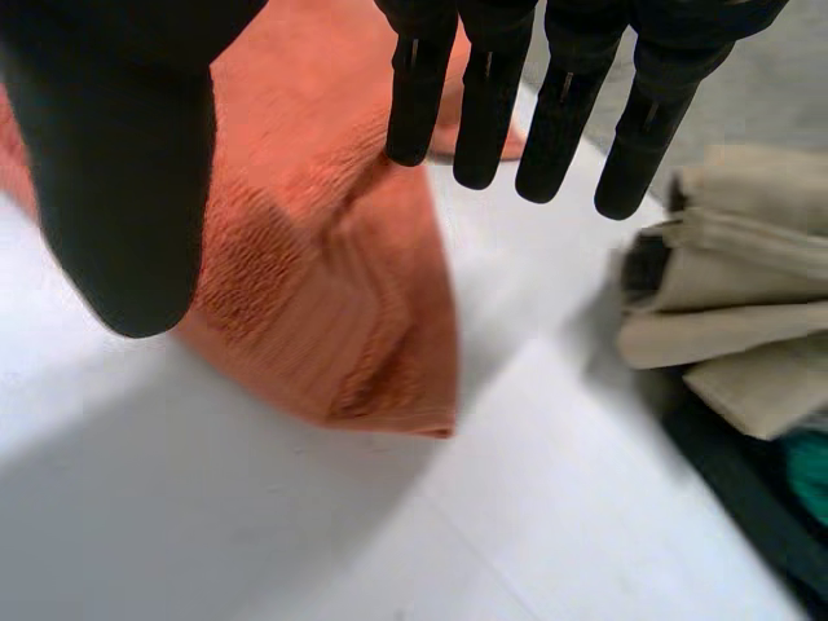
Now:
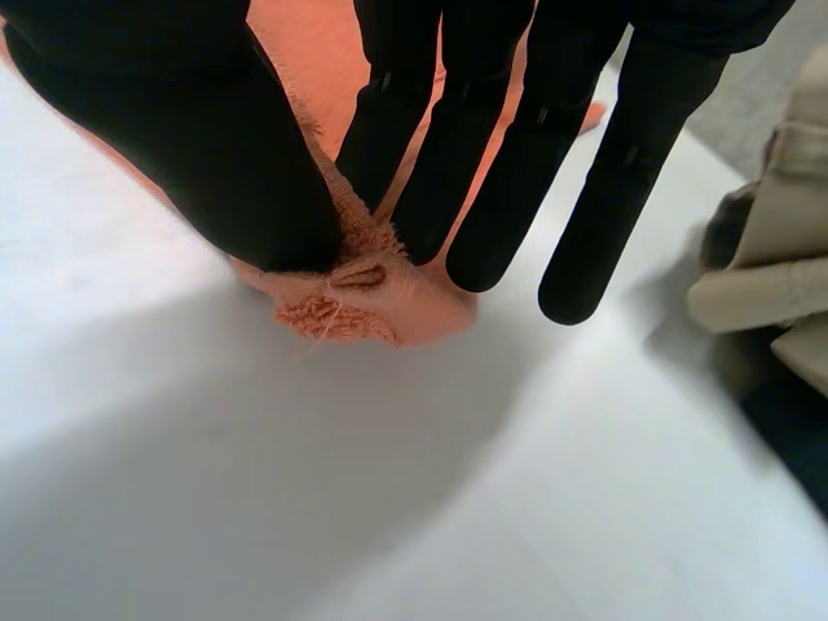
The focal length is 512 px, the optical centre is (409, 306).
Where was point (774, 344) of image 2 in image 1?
[685, 377]
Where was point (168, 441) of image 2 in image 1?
[199, 551]
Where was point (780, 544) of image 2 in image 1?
[698, 542]
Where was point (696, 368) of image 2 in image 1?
[624, 389]
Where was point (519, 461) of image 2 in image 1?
[494, 509]
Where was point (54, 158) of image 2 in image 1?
[36, 267]
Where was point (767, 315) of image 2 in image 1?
[683, 357]
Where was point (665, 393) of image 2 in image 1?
[603, 422]
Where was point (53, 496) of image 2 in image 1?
out of view
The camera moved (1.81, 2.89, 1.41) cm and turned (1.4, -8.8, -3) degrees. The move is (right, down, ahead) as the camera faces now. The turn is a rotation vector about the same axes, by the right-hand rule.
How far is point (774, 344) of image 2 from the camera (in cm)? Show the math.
Same point in image 1: (685, 377)
Lens distortion: small
With the camera's turn undone = (685, 377) rotated by (-1.4, 8.8, 3) degrees = (793, 416)
Disparity in y = 416 − 344 = 72 px
Pixels from centre = 416 − 306 = 110 px
Depth = (focal length × move down − pixels from centre × move ahead) ÷ disparity = (512 × 2.89 − 110 × 1.41) ÷ 72 = (1479.68 − 155.1) ÷ 72 = 1324.58 ÷ 72 = 18.4 cm
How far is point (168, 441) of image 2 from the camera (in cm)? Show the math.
Same point in image 1: (199, 551)
Lens distortion: small
With the camera's turn undone = (199, 551) rotated by (-1.4, 8.8, 3) degrees = (272, 545)
Disparity in x = 272 − 168 = 104 px
Pixels from centre = 272 − 409 = -137 px
Depth = (focal length × move right − pixels from centre × move ahead) ÷ disparity = (512 × 1.81 − (-137) × 1.41) ÷ 104 = (926.72 − (-193.17)) ÷ 104 = 1119.89 ÷ 104 = 10.8 cm
